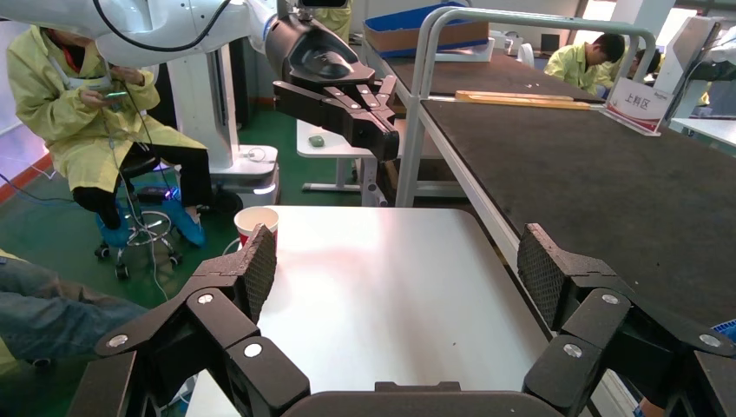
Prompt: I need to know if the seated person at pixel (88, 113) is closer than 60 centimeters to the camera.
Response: Nope

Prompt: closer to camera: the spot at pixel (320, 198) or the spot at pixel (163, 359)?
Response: spot at pixel (163, 359)

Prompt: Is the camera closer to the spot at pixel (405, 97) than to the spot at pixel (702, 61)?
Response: Yep

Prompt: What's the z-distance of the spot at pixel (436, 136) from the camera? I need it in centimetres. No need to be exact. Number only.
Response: 100

